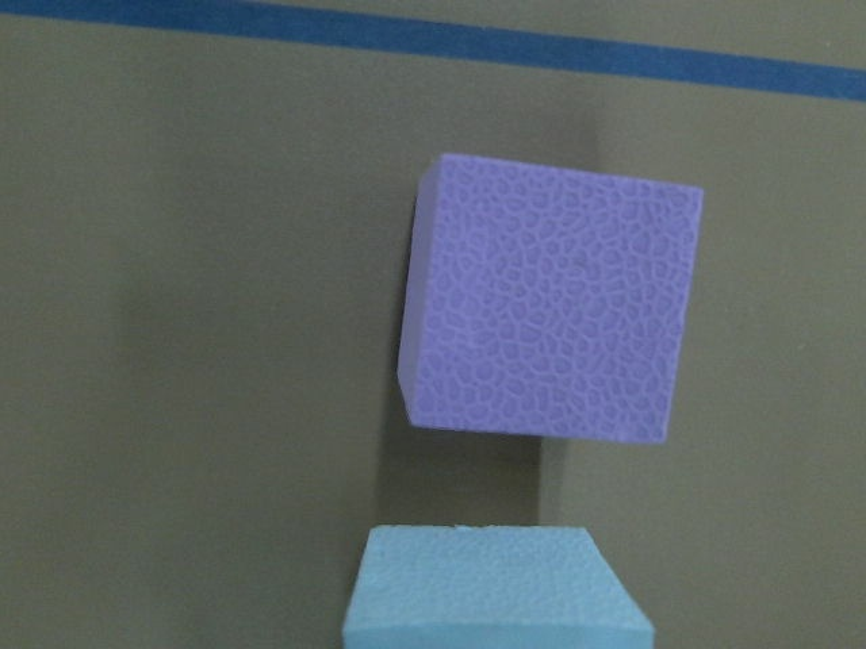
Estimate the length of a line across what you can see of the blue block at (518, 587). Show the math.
True size ≈ 5.7 cm
Opposite edges: (353, 587), (624, 587)
Size in pixels = 624 - 353 = 271 px
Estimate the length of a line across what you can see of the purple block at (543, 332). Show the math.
True size ≈ 5.9 cm
Opposite edges: (532, 434), (563, 169)
Size in pixels = sqrt((563 - 532)^2 + (434 - 169)^2) = 267 px
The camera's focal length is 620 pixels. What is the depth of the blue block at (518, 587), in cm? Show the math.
Distance from the camera = focal length * true size / size in pixels = 620 * 5.7 / 271 = 13.0 cm
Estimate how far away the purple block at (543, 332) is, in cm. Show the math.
Distance from the camera = focal length * true size / size in pixels = 620 * 5.9 / 267 = 13.7 cm
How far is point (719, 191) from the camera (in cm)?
20.4
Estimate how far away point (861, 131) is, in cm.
20.7
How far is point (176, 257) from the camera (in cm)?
18.6
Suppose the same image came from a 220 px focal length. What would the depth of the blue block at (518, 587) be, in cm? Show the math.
Distance from the camera = focal length * true size / size in pixels = 220 * 5.7 / 271 = 4.6 cm
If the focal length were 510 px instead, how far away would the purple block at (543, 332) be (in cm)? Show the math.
Distance from the camera = focal length * true size / size in pixels = 510 * 5.9 / 267 = 11.3 cm
